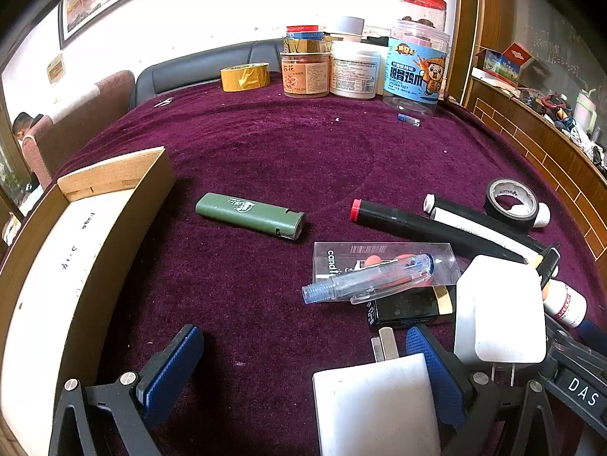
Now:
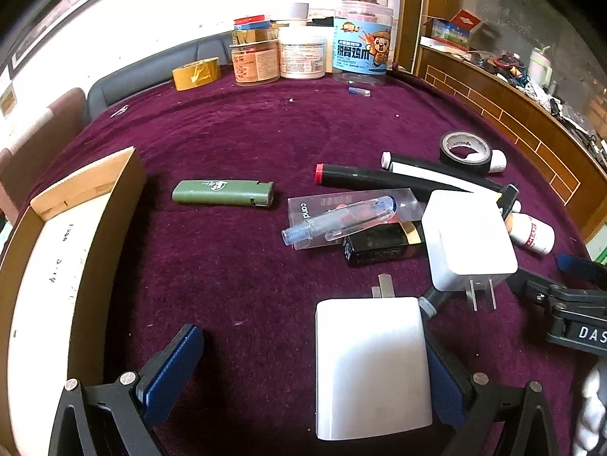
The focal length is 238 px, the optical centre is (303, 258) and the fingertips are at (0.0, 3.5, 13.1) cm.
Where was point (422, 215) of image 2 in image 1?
[458, 279]
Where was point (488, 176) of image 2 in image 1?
[530, 232]
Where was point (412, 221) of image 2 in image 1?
[446, 285]
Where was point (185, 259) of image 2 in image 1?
[197, 281]
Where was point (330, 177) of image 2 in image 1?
[367, 216]
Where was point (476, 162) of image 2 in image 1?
[521, 217]
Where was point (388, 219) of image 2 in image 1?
[422, 283]
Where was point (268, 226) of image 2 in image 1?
[290, 262]
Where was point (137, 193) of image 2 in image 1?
[161, 197]
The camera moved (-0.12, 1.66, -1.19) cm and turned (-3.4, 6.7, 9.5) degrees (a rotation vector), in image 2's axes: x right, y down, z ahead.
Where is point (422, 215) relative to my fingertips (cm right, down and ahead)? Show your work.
Match in image 1: (458, 279)
Lens distortion: too large to triangulate
Depth ≈ 13.0 cm
Right of the camera ≈ 7.2 cm
Down from the camera ≈ -2.6 cm
From the fingertips = (right, down, depth) − fingertips = (7.2, -2.6, 13.0) − (0.0, 3.5, 13.1) = (7.2, -6.1, -0.1) cm
Would closing now pinch that exact spot? no
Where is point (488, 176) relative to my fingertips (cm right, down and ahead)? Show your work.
Match in image 1: (530, 232)
Lens distortion: too large to triangulate
Depth ≈ 18.8 cm
Right of the camera ≈ 20.1 cm
Down from the camera ≈ -8.9 cm
From the fingertips = (right, down, depth) − fingertips = (20.1, -8.9, 18.8) − (0.0, 3.5, 13.1) = (20.1, -12.4, 5.7) cm
Would closing now pinch that exact spot? no
